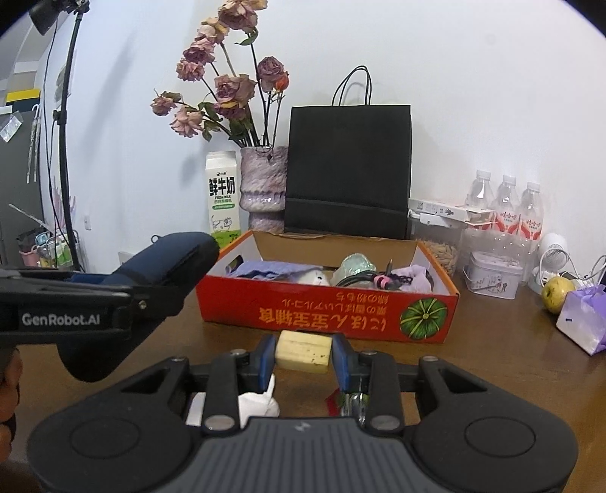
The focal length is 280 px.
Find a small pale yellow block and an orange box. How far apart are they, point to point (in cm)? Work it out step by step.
Small pale yellow block: pixel (304, 350), depth ≈ 12.4 cm
Orange box: pixel (329, 311), depth ≈ 32.6 cm
Difference across the image ≈ 3.1 cm
Depth difference = 32.6 - 12.4 = 20.2 cm
Distance = √(difference across the image² + depth difference²) = √(3.1² + 20.2²) = 20.4 cm
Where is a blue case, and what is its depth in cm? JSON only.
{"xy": [150, 272], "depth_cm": 15.8}
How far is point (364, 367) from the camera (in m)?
0.096
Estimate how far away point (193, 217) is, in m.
0.873
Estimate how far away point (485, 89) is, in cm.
41.2
